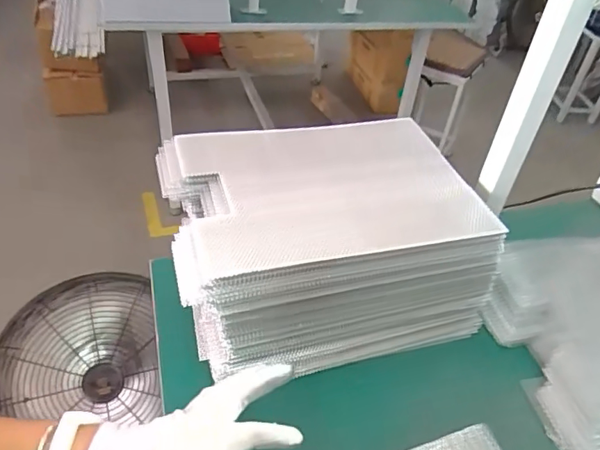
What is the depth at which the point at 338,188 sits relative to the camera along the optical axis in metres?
0.553

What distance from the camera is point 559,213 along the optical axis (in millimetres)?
881

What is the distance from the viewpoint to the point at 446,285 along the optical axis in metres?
0.556

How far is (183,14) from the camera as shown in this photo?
58.23 inches

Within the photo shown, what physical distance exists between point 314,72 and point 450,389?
2502mm

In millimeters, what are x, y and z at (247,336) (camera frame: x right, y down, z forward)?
(-54, 117, 508)

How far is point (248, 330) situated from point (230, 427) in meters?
0.120

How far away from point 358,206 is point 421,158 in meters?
0.124

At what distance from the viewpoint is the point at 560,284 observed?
2.013ft

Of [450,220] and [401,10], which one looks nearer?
[450,220]

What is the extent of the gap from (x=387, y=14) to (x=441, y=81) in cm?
53.1

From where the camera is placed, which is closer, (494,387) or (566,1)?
(566,1)

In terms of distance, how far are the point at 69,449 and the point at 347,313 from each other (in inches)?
11.32

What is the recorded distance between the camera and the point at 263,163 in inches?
22.96

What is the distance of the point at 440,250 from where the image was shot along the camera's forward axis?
20.11 inches

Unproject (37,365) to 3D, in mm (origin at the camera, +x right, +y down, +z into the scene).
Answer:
(-530, 285, 1000)

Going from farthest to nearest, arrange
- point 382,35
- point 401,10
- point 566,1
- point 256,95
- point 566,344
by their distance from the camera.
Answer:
1. point 256,95
2. point 382,35
3. point 401,10
4. point 566,344
5. point 566,1

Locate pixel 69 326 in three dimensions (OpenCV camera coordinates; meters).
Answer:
(-0.481, 0.214, 1.037)

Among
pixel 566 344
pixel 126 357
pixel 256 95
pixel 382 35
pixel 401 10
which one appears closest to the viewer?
pixel 566 344

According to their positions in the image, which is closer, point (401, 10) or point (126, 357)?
point (126, 357)

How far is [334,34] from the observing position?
2488 mm

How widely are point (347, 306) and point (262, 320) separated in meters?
0.095

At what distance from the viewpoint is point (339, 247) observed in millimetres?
487
